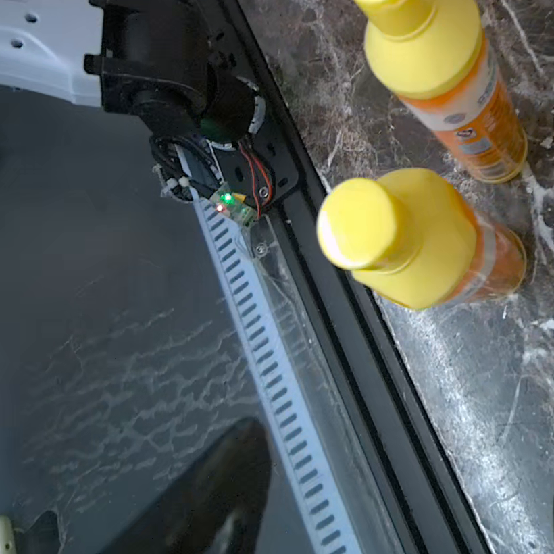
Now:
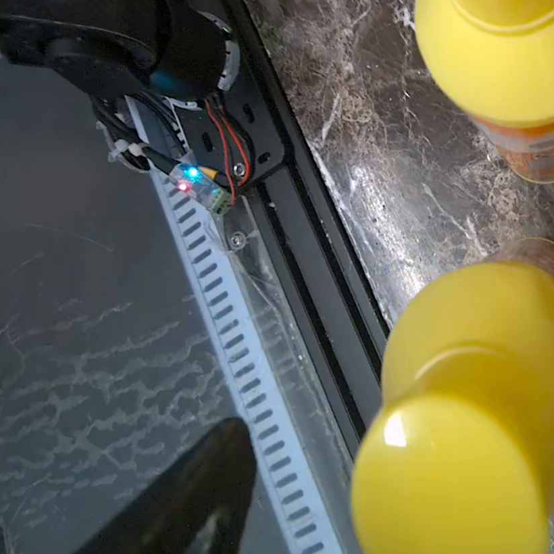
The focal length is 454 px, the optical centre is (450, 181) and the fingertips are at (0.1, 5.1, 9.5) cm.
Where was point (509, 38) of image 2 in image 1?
[403, 42]
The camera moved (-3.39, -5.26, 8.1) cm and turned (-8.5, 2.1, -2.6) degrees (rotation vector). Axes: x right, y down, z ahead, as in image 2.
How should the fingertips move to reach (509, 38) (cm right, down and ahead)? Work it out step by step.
Match in image 1: (403, 42)
Lens distortion: small
Without the rotation = (403, 42) rotated by (8.5, -2.1, 2.6) degrees = (391, -39)
Shift in x = 391 - 509 = -118 px
Pixels from centre = 391 - 450 = -59 px
Depth = (focal length * move right - pixels from centre * move ahead) / shift = (454 * (-3.39) - (-59) * 8.1) / (-118) = (-1539.06 - (-477.9)) / (-118) = -1061.16 / (-118) = 9.0 cm
Right of the camera ~ 1.2 cm
Down from the camera ~ -2.6 cm
Offset = (right, down, depth) - fingertips = (1.2, -2.6, 9.0) - (0.1, 5.1, 9.5) = (1.1, -7.7, -0.5) cm
Between the fingers? no
